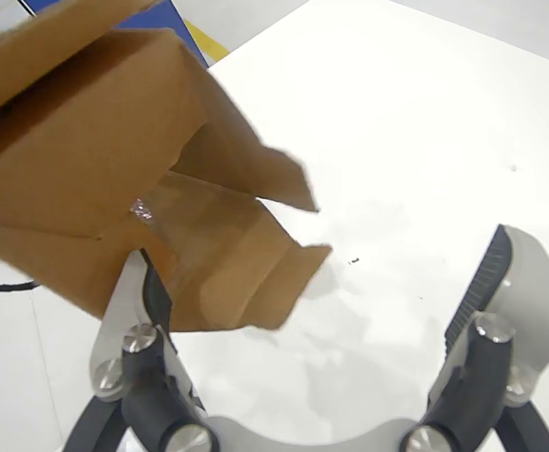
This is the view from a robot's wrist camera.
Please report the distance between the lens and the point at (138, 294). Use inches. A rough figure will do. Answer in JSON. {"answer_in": 4}
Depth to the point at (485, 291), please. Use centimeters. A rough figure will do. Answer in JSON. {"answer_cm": 8}
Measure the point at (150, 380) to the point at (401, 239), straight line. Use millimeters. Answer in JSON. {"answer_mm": 317}
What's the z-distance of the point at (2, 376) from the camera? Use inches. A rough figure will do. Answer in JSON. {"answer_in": 45}
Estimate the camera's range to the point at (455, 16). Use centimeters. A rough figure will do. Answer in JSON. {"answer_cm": 152}
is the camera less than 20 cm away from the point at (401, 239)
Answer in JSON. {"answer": false}
